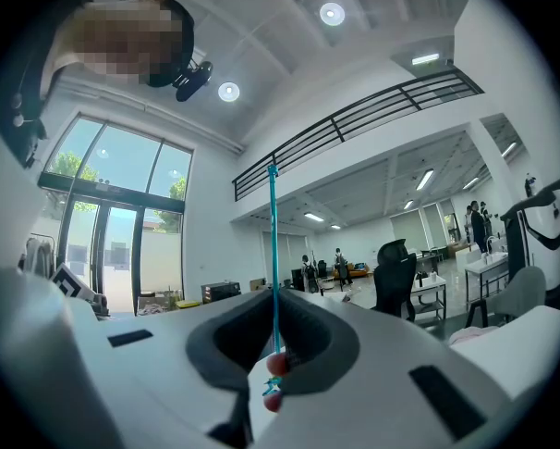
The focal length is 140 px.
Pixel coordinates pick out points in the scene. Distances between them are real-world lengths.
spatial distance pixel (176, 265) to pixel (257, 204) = 2.26 metres
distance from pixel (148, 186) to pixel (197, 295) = 2.65 metres
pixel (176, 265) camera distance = 2.58 metres
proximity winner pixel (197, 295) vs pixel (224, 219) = Pixel (197, 295)
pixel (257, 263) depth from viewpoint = 3.94 metres
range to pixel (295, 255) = 5.53 metres
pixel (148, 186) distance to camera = 2.34 metres
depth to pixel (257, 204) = 3.01 metres
